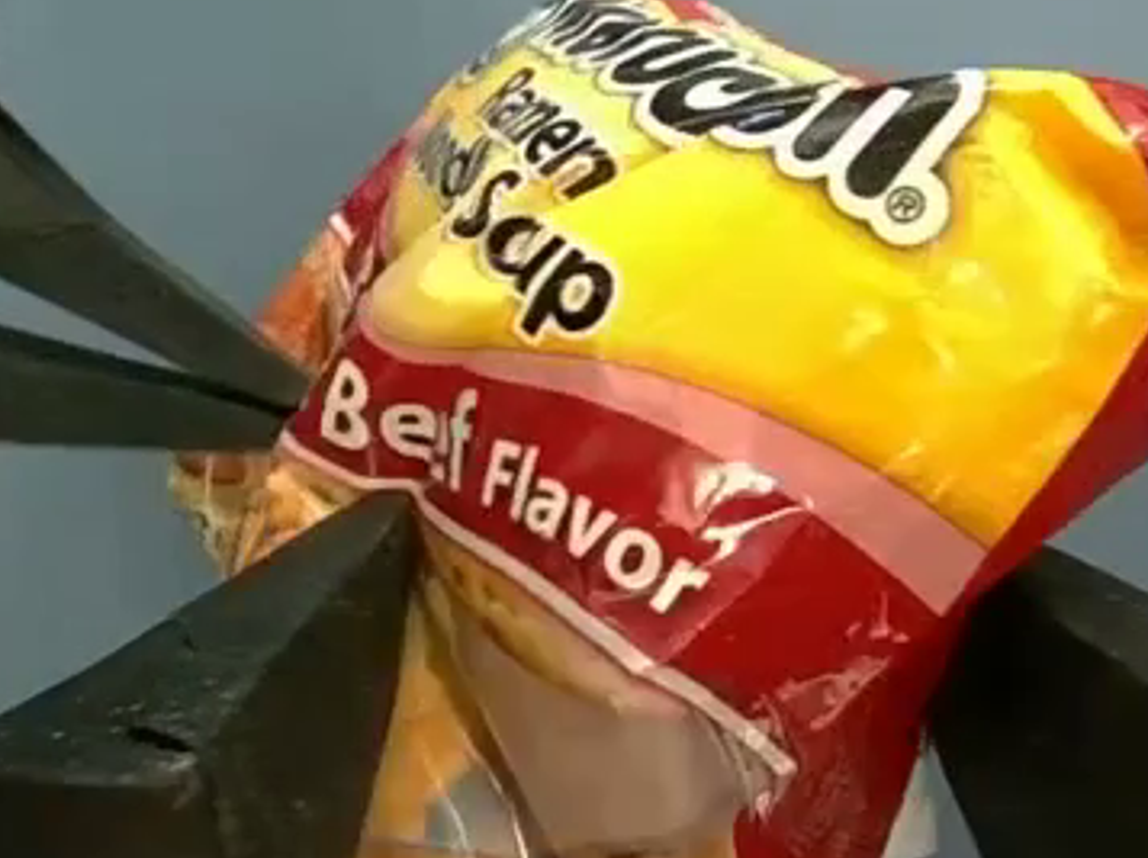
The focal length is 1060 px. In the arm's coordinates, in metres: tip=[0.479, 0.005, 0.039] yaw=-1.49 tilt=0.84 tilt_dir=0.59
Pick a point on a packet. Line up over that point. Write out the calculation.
Packet: at (840, 345)
Going straight down, the gripper lands at: (672, 549)
Offset right in the picture ≈ 0.024 m
Offset up in the picture ≈ 0.010 m
Picture right, in the arm's axes = (cos(yaw), sin(yaw)) = (cos(-1.49), sin(-1.49)) = (0.081, -0.997)
Picture up, in the arm's axes = (-sin(yaw), cos(yaw)) = (0.997, 0.081)
Move = offset right × picture right + offset up × picture up = 0.024 × (0.081, -0.997) + 0.010 × (0.997, 0.081) = (0.012, -0.023) m
Target = tip + move = (0.479, 0.005) + (0.012, -0.023) = (0.491, -0.018) m
Length of the move = √(0.012² + (-0.023)²) = 0.026 m
Lined up already (within 0.02 m)? 0.026 ≥ 0.02, so no
